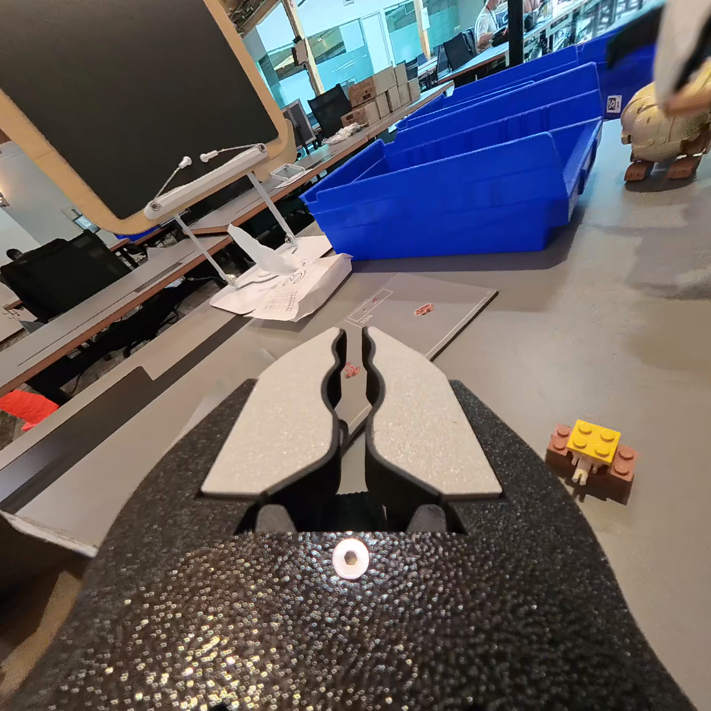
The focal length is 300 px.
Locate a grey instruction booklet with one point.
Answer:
[442, 307]

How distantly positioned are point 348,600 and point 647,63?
0.894 m

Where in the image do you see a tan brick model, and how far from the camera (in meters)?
(661,130), 0.262 meters

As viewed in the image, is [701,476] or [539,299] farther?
[539,299]

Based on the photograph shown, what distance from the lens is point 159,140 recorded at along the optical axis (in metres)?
0.419

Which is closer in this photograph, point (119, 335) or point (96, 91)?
point (96, 91)

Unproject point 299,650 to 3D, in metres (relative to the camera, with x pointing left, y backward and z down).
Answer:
(0.008, -0.040, 0.040)

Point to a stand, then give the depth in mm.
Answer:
(134, 96), 401 mm

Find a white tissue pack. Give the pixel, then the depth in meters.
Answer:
(292, 288), 0.375 meters

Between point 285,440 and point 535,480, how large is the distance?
0.058m

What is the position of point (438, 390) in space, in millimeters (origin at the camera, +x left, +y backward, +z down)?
(-25, -90, 11)

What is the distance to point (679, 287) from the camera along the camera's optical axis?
0.665ft

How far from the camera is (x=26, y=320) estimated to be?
287.1cm

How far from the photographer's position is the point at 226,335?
0.411 meters

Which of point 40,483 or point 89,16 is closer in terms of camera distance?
point 40,483

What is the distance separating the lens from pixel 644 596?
0.113m

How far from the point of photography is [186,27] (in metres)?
0.420

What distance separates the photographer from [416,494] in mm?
65

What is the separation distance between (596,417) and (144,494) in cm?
20.4

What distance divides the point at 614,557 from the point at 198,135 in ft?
2.034

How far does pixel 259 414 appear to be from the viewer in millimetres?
82
